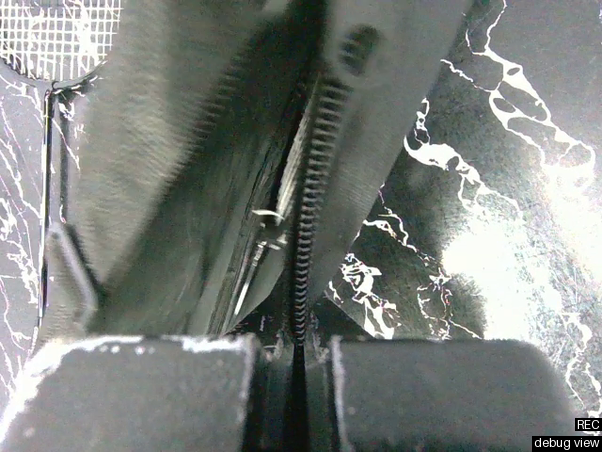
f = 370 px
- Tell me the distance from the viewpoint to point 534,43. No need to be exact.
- 8 inches.
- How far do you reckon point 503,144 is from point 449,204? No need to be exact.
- 2 inches.
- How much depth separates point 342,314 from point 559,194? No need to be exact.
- 5 inches.
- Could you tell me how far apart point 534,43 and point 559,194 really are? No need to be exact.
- 4 inches.
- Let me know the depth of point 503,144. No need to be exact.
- 9 inches.
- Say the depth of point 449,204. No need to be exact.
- 9 inches.
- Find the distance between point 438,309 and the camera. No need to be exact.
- 10 inches.
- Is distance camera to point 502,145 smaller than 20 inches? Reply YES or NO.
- YES.
